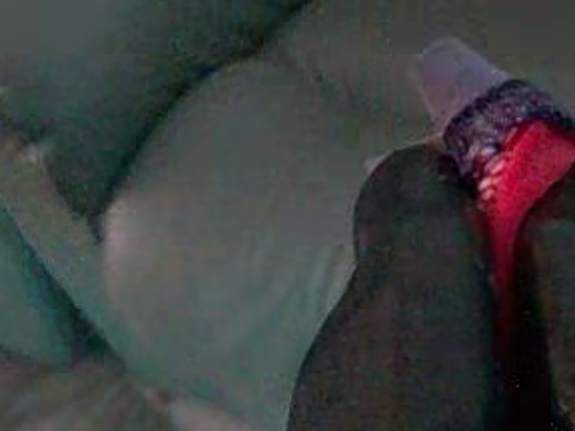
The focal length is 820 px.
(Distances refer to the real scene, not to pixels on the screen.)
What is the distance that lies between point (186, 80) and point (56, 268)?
0.264 metres

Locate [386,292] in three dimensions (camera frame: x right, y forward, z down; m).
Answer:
(0.008, 0.066, 0.006)

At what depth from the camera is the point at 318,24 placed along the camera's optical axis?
783mm

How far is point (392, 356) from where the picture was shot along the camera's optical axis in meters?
0.061

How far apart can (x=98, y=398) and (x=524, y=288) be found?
3.436 feet

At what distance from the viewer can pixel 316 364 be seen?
0.066 m

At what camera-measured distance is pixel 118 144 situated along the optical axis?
64.1 cm

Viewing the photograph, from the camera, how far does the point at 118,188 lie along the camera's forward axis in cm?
64.5

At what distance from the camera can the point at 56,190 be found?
64.2 centimetres

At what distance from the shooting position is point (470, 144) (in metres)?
0.077

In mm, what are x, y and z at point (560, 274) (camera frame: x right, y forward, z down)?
(22, 64, 5)

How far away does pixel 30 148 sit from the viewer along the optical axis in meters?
0.622

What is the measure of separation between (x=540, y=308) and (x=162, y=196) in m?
0.572

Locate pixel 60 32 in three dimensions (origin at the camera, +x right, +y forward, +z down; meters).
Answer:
(-0.167, 0.633, -0.138)

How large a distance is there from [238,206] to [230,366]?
0.122m

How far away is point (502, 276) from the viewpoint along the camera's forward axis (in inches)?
2.75

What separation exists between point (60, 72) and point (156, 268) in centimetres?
16.0

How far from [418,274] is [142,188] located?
0.581 metres
